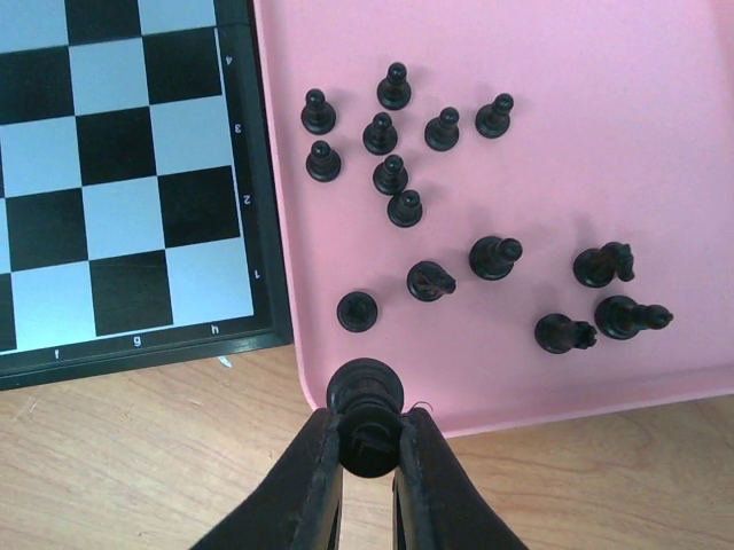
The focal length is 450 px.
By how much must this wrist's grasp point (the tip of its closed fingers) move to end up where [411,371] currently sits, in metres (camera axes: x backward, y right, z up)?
(-0.100, 0.018, -0.008)

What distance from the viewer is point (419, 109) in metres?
0.208

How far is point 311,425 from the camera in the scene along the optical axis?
8.2 cm

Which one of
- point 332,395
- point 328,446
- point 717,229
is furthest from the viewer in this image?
point 717,229

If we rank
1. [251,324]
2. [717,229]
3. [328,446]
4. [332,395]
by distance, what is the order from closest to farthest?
1. [328,446]
2. [332,395]
3. [251,324]
4. [717,229]

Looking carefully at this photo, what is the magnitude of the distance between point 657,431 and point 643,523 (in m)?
0.040

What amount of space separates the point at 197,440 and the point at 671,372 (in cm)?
21.0

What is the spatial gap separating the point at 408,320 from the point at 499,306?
0.041 metres

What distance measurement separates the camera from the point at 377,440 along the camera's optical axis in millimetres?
82

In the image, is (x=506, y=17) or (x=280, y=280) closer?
(x=280, y=280)

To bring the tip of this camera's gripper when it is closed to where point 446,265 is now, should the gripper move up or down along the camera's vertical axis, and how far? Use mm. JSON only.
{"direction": "up", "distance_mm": 38}

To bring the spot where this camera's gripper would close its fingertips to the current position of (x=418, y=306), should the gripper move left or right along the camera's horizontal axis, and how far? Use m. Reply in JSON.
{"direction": "right", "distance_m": 0.021}

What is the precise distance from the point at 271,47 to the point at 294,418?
16.7cm

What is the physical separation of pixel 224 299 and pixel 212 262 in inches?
0.63

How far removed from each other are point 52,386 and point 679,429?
27.7 centimetres

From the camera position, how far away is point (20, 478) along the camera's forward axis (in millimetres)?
189

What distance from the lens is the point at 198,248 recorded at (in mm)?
185

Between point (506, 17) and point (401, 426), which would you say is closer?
point (401, 426)

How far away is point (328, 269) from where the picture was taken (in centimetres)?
19.9

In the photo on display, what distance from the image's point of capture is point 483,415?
19.1 centimetres

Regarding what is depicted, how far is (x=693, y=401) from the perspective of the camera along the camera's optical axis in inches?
7.86

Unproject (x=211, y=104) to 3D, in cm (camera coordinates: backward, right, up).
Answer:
(-19.2, -6.7, 7.3)

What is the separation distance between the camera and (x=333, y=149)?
8.06 inches

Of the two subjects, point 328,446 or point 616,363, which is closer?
point 328,446

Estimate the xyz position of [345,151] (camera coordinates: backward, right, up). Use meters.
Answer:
(-0.205, -0.010, 0.056)

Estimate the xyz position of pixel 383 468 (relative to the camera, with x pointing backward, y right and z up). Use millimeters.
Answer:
(-82, 3, -35)

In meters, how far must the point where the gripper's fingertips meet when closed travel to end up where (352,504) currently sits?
0.116
